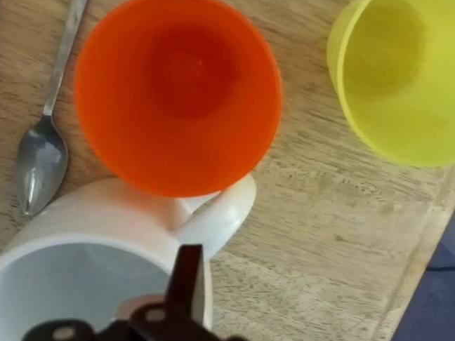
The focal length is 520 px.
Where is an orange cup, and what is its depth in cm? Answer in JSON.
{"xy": [177, 95], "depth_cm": 26.9}
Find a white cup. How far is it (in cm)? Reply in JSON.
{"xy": [87, 260], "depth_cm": 29.6}
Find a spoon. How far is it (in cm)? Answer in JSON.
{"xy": [40, 170], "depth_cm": 27.3}
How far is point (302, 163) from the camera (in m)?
0.29
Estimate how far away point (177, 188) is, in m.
0.20
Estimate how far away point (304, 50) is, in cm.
26.6
